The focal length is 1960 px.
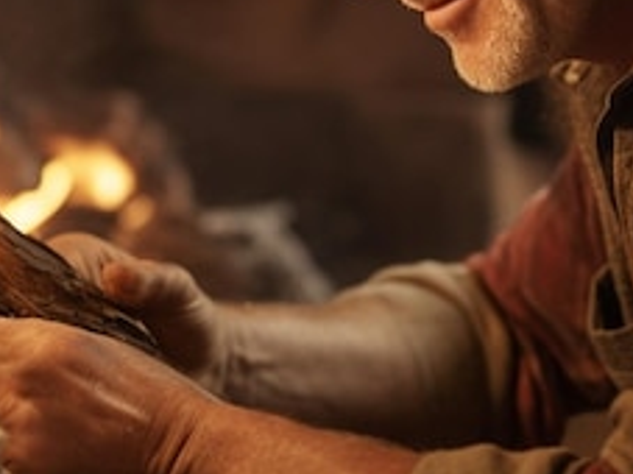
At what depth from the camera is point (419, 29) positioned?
5414 millimetres

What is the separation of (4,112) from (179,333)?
1815 millimetres

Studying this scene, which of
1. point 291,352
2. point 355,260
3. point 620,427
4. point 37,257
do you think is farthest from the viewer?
point 355,260

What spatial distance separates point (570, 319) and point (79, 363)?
3.30 feet

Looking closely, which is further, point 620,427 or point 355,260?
point 355,260

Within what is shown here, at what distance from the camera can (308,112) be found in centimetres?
551

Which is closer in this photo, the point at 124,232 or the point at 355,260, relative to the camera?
the point at 124,232

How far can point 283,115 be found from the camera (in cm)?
551

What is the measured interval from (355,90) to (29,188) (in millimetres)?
1770

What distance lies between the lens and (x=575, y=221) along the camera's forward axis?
2.89 metres

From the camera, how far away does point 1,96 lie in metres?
4.34

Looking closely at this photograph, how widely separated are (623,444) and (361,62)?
11.9ft

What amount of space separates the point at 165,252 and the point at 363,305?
132cm

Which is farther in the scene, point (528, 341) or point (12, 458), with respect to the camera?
point (528, 341)

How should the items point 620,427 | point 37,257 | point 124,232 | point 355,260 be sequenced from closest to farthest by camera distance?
point 620,427
point 37,257
point 124,232
point 355,260

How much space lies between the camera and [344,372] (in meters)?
2.85

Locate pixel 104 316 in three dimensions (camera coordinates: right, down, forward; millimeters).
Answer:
(-258, 97, 2379)

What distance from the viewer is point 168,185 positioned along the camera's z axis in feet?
14.3

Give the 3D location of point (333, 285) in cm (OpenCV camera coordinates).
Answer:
(4, 12, 469)

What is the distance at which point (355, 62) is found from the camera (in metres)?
5.50

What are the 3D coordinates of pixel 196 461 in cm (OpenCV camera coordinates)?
(-13, 24, 208)

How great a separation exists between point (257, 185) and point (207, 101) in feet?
1.20

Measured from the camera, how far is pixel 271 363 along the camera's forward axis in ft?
9.02
